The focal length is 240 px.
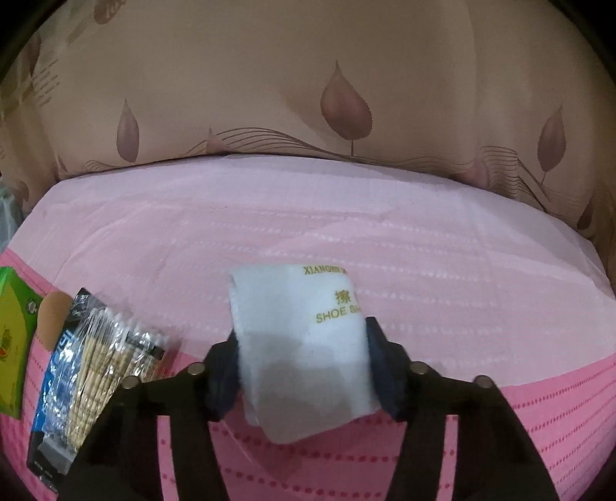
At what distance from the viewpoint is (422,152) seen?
0.194m

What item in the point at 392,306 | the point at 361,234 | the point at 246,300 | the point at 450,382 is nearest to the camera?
the point at 450,382

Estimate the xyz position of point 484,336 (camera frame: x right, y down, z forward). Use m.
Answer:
(0.112, 0.048, 0.113)

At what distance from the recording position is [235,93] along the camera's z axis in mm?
184

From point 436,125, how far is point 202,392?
0.800 feet

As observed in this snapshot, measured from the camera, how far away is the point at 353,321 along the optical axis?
10.8 cm

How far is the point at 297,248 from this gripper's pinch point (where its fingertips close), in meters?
0.054

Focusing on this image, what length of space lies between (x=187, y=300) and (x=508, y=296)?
22.6 centimetres

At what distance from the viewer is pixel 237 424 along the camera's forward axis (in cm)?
9.1

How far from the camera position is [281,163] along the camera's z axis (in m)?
0.230

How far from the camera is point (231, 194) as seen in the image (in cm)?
20.1

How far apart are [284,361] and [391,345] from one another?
46 mm

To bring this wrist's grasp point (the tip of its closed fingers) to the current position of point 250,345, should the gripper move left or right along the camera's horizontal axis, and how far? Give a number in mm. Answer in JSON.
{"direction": "left", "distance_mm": 25}

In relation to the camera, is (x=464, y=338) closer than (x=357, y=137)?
Yes

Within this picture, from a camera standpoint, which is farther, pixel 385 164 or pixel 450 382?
pixel 385 164

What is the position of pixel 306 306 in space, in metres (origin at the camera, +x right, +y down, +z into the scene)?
(0.000, 0.021, 0.107)

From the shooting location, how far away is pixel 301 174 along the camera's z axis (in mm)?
216

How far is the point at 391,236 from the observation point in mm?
166

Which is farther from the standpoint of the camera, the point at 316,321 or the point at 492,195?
the point at 492,195

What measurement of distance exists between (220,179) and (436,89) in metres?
0.215

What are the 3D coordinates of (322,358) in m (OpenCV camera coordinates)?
(0.007, 0.042, 0.096)

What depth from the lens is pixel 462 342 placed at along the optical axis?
11.3 cm

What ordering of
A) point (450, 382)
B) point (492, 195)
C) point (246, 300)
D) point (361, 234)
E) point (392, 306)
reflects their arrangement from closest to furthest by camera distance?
point (450, 382) < point (246, 300) < point (392, 306) < point (361, 234) < point (492, 195)

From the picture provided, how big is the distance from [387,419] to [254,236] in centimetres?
14.3

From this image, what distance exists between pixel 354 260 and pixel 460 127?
6.31 inches

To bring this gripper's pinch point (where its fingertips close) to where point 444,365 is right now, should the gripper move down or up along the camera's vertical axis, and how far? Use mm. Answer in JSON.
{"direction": "down", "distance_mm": 21}

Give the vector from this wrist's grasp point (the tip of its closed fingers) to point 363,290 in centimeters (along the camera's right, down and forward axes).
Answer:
(3.3, -1.9, 0.9)
